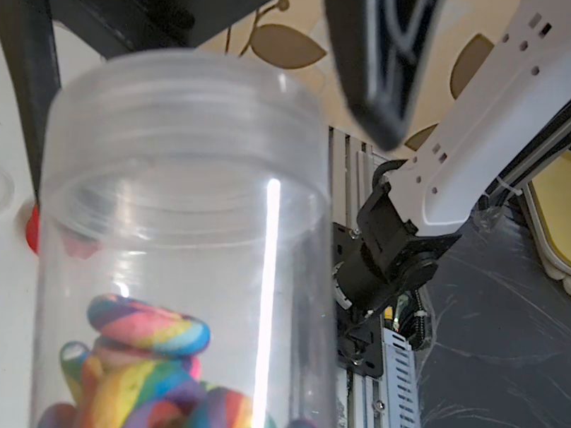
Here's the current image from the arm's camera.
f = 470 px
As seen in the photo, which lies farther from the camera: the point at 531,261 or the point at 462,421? point at 531,261
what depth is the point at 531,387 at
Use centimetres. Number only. 64.8
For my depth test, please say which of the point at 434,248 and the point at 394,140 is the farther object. point at 434,248
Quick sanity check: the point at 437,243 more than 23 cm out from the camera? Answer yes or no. Yes.
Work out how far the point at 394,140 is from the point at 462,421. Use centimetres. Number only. 53.8
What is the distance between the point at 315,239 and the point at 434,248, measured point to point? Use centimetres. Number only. 43.6
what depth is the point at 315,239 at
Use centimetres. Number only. 9.0
